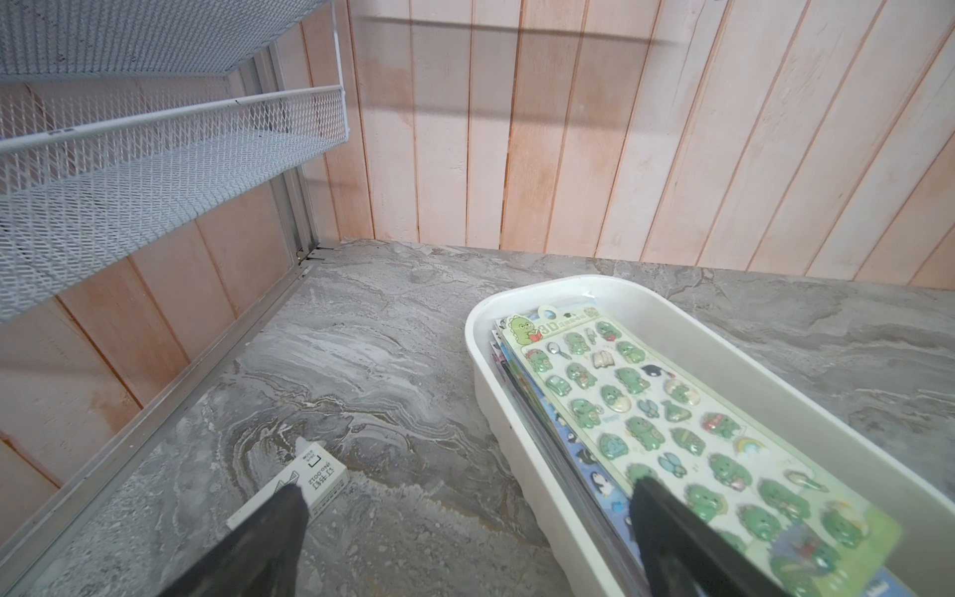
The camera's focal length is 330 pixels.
(1) How far to the left or right of where the gripper is pointing is the storage box @ column 681, row 339? Report lengths in metres. A rough figure will do. Reply in plain English.
Solution: My estimate is 0.15 m to the right.
(2) How far to the side of the end effector does the green dinosaur sheet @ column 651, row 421 lie? Report lengths in metres. A rough figure will do. Reply in plain English.
Solution: Something like 0.11 m to the right.
(3) Please estimate how far the storage box @ column 681, row 339 lies ahead of the gripper tips along its pointing axis. Report lengths in metres. A rough figure will do. Reply in plain English.
Solution: Looks like 0.14 m.
(4) How far is the green dinosaur sheet in front of your fingers, counting only the gripper's forward direction? Report lengths in metres. A rough figure will do. Reply in plain English.
Solution: About 0.08 m.
